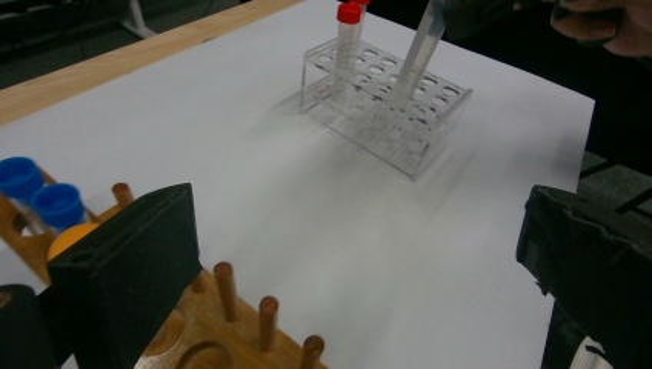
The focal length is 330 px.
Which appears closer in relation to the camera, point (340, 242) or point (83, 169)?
point (340, 242)

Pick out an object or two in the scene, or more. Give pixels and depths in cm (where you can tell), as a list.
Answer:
- red-capped tube (345, 39): 30.3 cm
- held tube (422, 48): 22.2 cm
- clear rack (383, 106)

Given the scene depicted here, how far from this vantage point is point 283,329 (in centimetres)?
22.8

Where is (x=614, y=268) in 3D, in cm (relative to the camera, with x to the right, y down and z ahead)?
(5.2, 1.5, 6.0)

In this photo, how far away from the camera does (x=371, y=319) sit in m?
0.239

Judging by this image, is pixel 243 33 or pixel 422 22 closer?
pixel 422 22

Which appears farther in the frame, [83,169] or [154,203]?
[83,169]

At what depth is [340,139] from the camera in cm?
36.6

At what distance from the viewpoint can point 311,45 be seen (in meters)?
0.501

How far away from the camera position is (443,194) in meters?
0.328

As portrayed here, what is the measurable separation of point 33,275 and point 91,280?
0.249 metres

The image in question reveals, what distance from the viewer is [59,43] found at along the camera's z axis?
1.522 meters

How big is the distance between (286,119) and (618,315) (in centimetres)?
34.7

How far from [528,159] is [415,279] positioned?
0.221 meters

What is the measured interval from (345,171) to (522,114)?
271 millimetres

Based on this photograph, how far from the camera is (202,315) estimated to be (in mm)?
204

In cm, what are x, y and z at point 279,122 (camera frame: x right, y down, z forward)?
(-5.2, -7.0, 37.3)

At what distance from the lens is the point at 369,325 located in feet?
0.774
